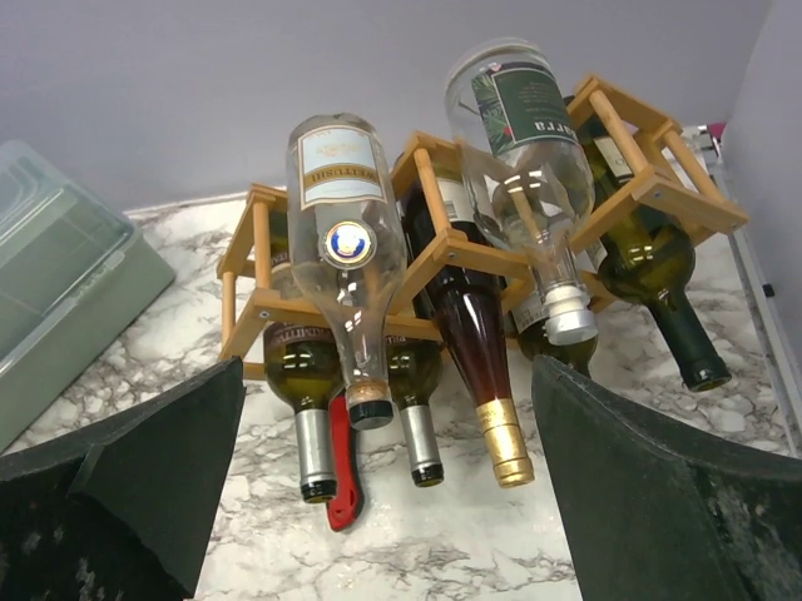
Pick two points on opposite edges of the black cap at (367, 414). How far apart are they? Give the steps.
True size: about 2.7 cm
Edge pixels: (350, 417), (392, 411)
Size in the image = sqrt((392 - 350)^2 + (417 - 411)^2) = 42 px
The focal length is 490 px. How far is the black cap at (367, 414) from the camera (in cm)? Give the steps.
Depth = focal length * true size / size in the image = 490 * 2.7 / 42 = 31.5 cm
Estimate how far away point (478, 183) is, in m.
0.374
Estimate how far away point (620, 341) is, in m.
0.531
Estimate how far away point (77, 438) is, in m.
0.088
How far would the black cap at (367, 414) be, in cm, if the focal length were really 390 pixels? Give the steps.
Depth = focal length * true size / size in the image = 390 * 2.7 / 42 = 25.1 cm
